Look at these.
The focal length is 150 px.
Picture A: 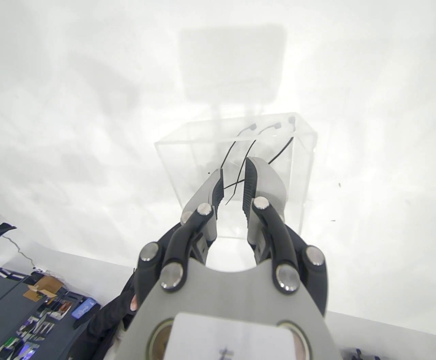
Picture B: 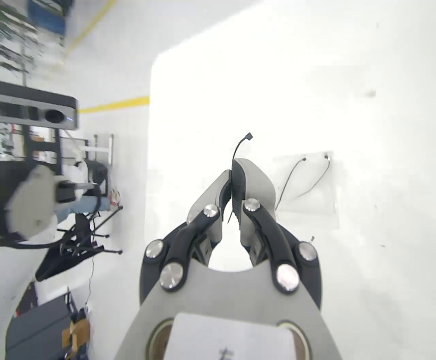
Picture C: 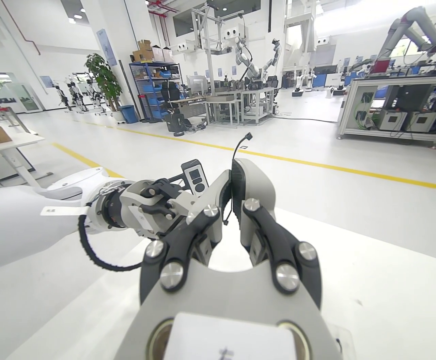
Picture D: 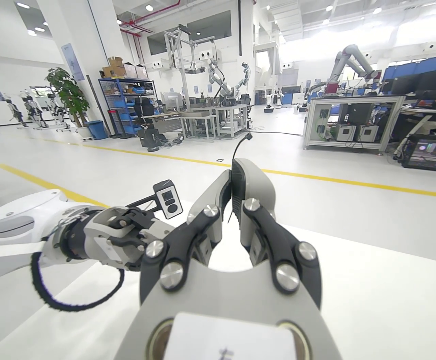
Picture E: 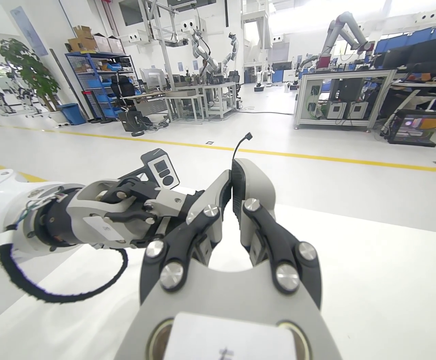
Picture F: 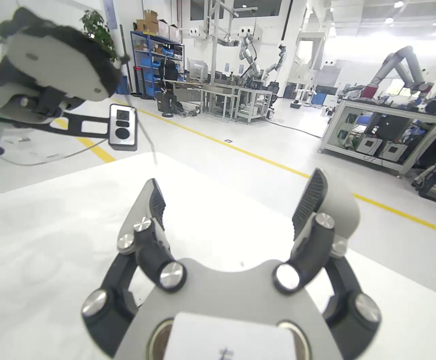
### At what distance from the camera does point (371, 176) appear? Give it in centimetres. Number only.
221.5

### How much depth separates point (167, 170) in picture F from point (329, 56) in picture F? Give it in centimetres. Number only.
467.6

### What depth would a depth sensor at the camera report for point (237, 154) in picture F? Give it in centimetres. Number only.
231.1

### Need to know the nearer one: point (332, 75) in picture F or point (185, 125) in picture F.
point (185, 125) in picture F

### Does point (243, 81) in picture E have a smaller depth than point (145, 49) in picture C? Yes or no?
No

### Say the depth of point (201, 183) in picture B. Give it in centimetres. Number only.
35.0

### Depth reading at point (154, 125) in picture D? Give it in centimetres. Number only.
379.4

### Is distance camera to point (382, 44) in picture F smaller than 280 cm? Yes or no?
No

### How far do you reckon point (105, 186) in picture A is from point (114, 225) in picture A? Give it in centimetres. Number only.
8.5

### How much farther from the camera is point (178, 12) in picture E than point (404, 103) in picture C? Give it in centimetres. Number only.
127.6

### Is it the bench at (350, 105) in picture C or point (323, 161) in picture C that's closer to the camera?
point (323, 161) in picture C

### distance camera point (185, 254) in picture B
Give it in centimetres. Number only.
6.4

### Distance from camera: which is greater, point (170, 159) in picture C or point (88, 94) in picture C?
point (88, 94) in picture C

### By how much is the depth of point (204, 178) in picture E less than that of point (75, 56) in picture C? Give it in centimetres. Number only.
310.5

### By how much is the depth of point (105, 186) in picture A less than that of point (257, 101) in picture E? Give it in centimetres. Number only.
491.3

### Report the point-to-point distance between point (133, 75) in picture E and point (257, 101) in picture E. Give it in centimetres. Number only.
374.2

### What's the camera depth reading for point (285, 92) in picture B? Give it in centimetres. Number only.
24.5

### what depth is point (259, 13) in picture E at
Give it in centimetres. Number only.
504.4

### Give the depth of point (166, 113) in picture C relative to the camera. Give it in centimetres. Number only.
464.4

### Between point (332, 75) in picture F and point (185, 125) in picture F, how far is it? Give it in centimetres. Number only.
549.8

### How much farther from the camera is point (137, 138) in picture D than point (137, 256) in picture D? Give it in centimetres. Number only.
434.2

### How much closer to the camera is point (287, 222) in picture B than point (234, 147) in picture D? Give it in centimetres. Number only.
312.6

